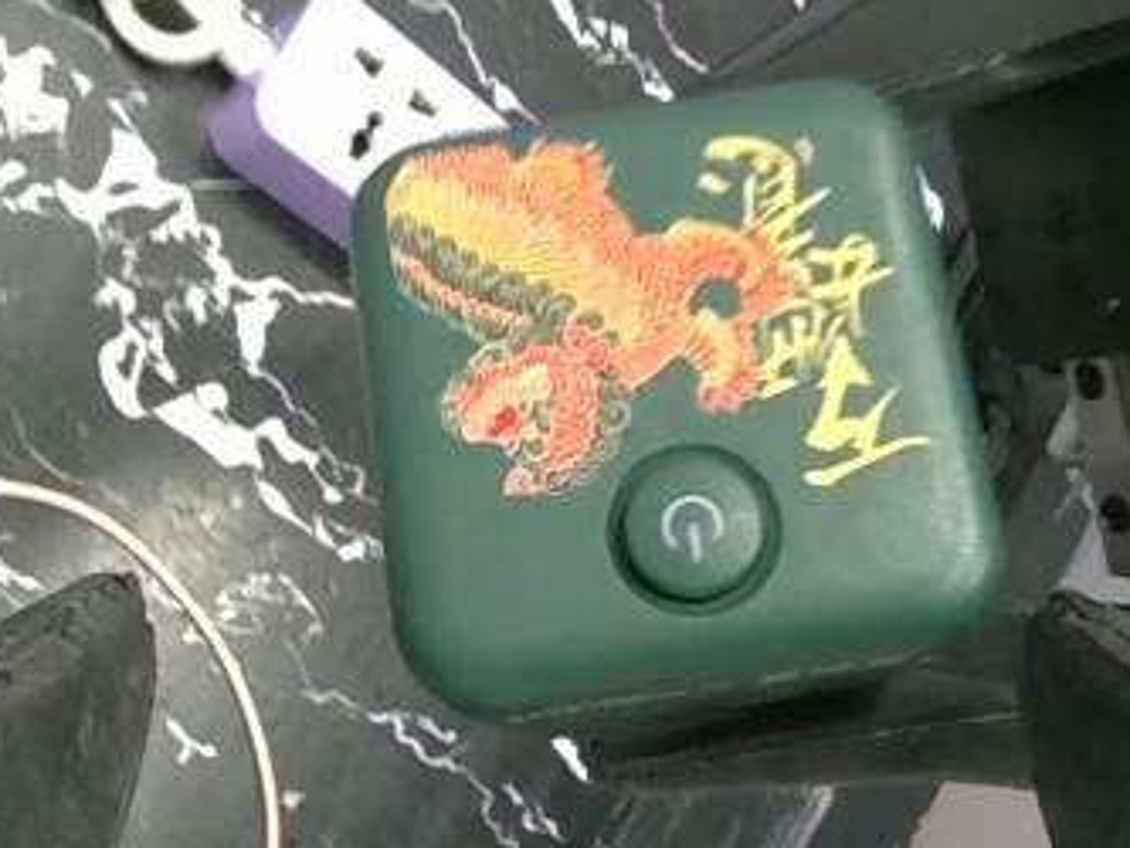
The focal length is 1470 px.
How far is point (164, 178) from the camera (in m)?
0.392
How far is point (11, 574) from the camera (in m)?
0.364
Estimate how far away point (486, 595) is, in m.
0.130
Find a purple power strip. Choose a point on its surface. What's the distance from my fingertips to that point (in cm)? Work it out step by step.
Where the fingertips would meet: pixel (581, 616), depth ≈ 14.9 cm
Purple power strip: pixel (347, 96), depth ≈ 39.2 cm
Ahead = object depth - fingertip depth = 39.2 - 14.9 = 24.3 cm
Right of the fingertips ≈ -6.6 cm
Down from the fingertips ≈ -11.0 cm
Total distance = √(ahead² + right² + down²) = √(24.3² + (-6.6)² + (-11.0)²) = 27.5 cm
